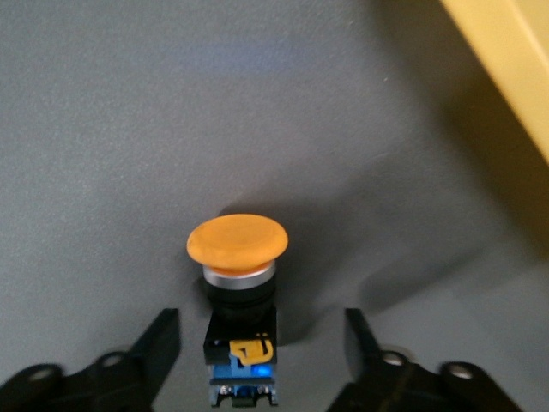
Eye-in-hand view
Query: Can you measure the spot at (410, 60) to the spot at (105, 205) in centimeters? Digits only.
Result: 13.6
Query: In this image, is the spot at (449, 378) over 20 cm away from the camera?
Result: No.
Query: Camera distance of the spot at (410, 60) in centimeters? Digits only.
Result: 12.4
Query: Can you tell how far the spot at (348, 294) is from the camera in centimeters? Digits only.
Result: 16.0
Query: I need to know: is the spot at (40, 112) over 8 cm from the camera?
Result: Yes.
Query: I'm trying to tell which is farther from the camera, the spot at (476, 341) or the spot at (354, 35).
Result: spot at (476, 341)
Query: camera to the spot at (105, 205) distance pls
In centimeters, please. Digits only.
Result: 14.2
